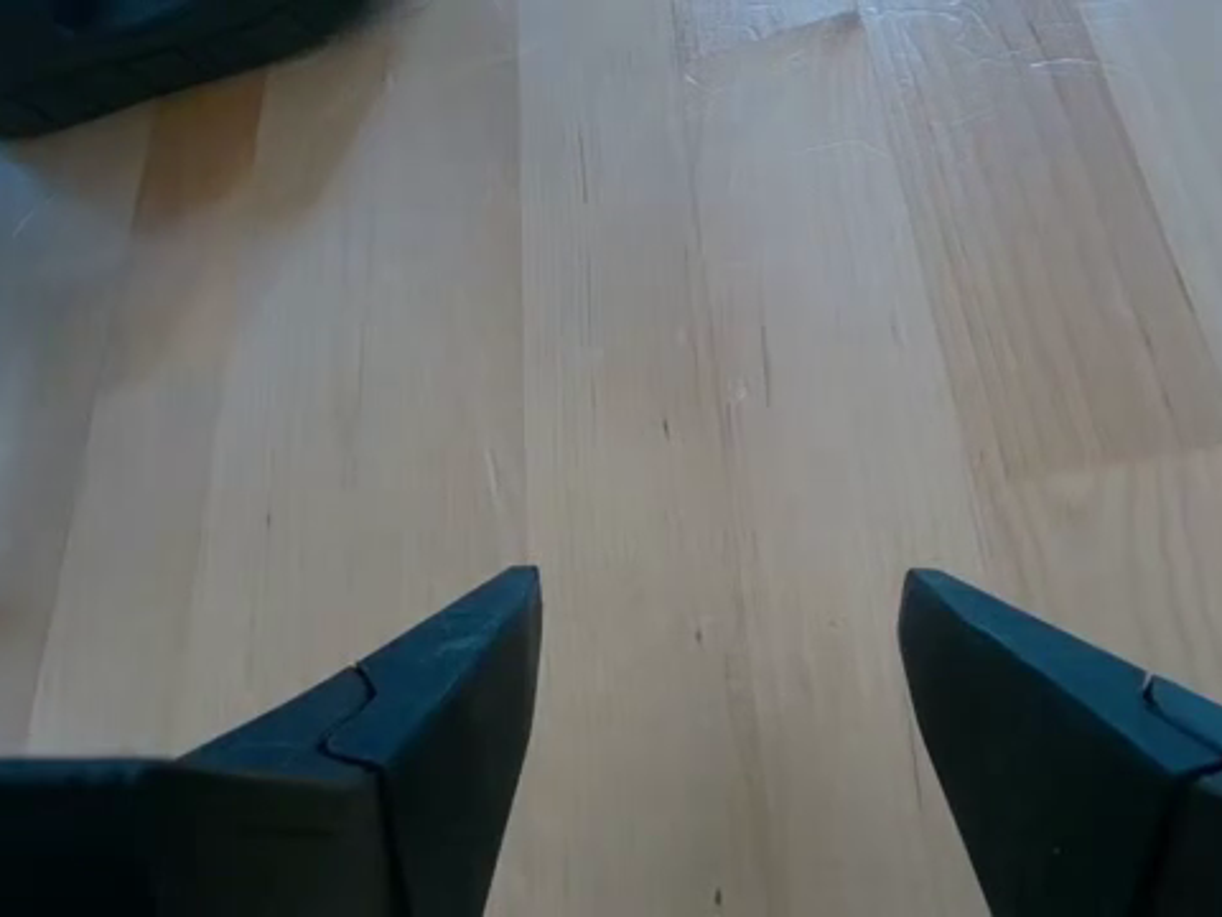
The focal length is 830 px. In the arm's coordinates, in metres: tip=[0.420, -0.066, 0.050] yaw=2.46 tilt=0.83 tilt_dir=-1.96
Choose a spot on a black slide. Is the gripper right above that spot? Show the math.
Black slide: at (19, 67)
Spot straight below the gripper: (791, 680)
Offset right in the picture ≈ -0.249 m
Offset up in the picture ≈ 0.220 m
Picture right, in the arm's axes = (cos(yaw), sin(yaw)) = (cos(2.46), sin(2.46)) = (-0.777, 0.630)
Picture up, in the arm's axes = (-sin(yaw), cos(yaw)) = (-0.630, -0.777)
Move = offset right × picture right + offset up × picture up = -0.249 × (-0.777, 0.630) + 0.220 × (-0.630, -0.777) = (0.055, -0.328) m
Goal = tip + move = (0.420, -0.066) + (0.055, -0.328) = (0.475, -0.394) m
Distance to move = √(0.055² + (-0.328)²) = 0.333 m
Lined up (within 0.02 m)? 0.333 ≥ 0.02, so no
